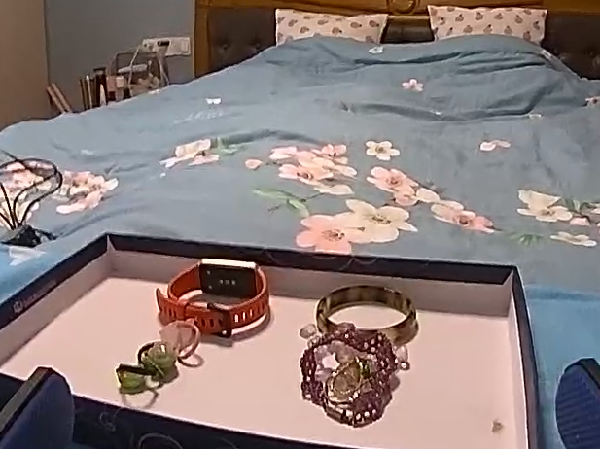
Q: Which side of the image has the orange watch in it, left or right?
A: left
Q: Which side edge, right or left, could the orange watch reach with the shorter sideways trip?
A: left
